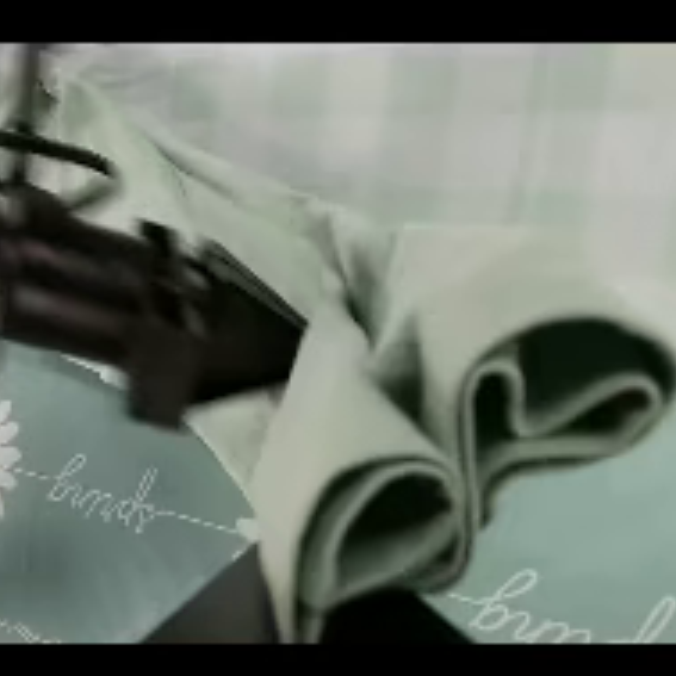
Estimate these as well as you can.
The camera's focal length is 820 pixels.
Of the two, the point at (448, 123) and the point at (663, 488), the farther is the point at (448, 123).
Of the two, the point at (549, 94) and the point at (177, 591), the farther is the point at (177, 591).
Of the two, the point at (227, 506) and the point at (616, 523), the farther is the point at (227, 506).
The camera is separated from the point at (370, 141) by 0.481 m.
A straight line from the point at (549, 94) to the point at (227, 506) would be 0.296 m long.
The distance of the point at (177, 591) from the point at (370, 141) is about 0.303 m.
